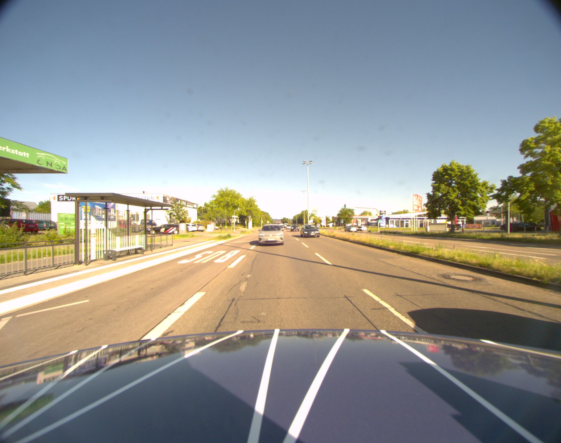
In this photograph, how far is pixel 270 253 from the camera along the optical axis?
472 inches

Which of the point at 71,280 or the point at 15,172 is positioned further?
the point at 15,172

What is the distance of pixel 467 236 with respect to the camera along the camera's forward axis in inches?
943

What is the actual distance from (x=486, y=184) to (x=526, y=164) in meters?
9.25

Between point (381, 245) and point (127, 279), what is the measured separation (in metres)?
12.6

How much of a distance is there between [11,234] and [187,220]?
27.9 m

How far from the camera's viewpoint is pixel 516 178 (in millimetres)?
20458

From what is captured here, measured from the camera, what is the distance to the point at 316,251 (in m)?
12.2

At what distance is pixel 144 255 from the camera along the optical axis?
10646 millimetres

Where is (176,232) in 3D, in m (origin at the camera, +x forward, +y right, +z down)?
(28.36, -14.49, 1.56)

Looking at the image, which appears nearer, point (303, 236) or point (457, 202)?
point (303, 236)

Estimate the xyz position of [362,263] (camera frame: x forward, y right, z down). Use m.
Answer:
(8.57, 3.37, 1.77)

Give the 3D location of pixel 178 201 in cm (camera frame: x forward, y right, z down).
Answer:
(3925, -1962, -374)

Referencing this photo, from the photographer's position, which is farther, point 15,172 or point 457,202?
point 457,202

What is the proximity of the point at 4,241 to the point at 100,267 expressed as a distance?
8.22 m

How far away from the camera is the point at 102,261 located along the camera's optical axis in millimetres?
8755

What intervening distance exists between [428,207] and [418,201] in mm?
17718

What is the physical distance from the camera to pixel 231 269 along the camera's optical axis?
776 centimetres

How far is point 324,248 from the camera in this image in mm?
13662

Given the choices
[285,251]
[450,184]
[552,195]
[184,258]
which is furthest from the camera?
[450,184]

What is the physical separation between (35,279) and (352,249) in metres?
13.8

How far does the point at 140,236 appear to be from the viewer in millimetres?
10701

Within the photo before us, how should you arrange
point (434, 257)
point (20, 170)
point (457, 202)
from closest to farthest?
point (434, 257) < point (20, 170) < point (457, 202)
